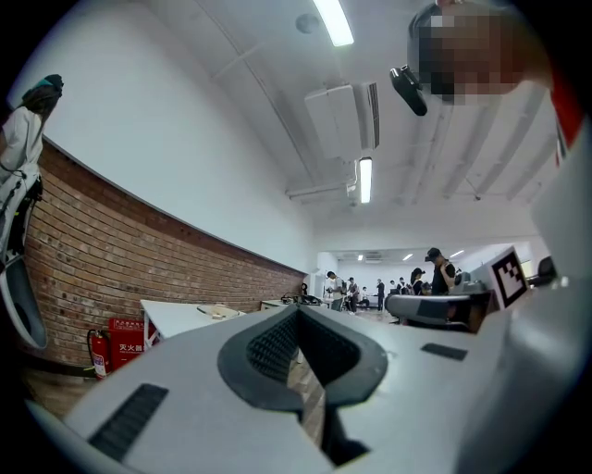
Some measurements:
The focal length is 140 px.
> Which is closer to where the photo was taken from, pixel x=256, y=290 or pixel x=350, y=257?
pixel x=256, y=290
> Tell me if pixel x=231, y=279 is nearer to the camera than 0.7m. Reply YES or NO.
NO.
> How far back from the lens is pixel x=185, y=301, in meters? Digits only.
1.08
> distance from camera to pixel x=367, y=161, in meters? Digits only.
1.89
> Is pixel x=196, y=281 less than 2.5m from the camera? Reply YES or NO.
YES.
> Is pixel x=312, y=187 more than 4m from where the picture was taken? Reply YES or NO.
NO.
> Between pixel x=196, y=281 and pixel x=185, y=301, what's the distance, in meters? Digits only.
0.22
